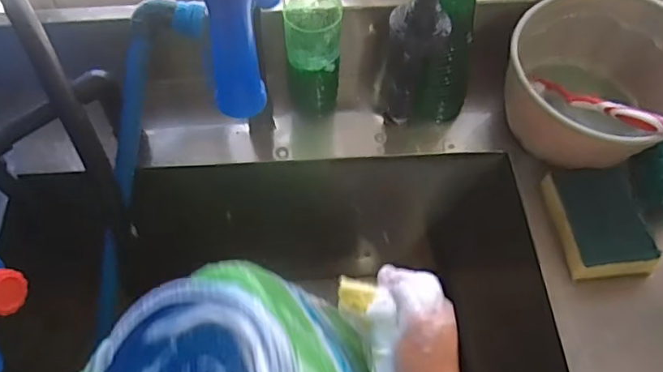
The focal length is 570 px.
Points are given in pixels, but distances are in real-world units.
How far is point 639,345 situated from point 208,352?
0.378 meters

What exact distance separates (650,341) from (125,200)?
1.636 ft

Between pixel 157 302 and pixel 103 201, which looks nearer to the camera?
pixel 157 302

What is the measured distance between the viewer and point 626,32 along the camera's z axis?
1.914 ft

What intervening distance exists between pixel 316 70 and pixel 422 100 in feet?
0.391

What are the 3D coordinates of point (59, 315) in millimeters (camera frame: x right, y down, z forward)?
(-318, 151, 652)

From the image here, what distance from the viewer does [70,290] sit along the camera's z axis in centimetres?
65.4

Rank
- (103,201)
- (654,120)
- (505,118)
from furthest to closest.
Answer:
(505,118)
(103,201)
(654,120)

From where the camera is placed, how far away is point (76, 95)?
1.693ft

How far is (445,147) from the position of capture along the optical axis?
0.619 metres

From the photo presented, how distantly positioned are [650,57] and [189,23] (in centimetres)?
45.6

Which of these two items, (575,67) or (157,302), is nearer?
(157,302)

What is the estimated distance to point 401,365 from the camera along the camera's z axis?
1.375 ft

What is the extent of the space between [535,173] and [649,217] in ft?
0.341

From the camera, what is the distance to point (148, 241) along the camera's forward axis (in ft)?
2.523

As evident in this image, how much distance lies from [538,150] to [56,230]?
524mm

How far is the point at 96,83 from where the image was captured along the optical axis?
0.533 meters

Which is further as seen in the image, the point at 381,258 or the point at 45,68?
the point at 381,258

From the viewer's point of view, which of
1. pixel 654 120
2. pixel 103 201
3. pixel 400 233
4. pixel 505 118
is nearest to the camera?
pixel 654 120

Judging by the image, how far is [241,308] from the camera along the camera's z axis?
33.4 cm

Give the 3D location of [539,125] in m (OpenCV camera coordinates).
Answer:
(0.205, -0.062, 0.574)

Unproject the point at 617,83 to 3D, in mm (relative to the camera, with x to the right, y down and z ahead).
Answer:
(301, -110, 613)

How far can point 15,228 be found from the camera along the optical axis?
56.3 centimetres
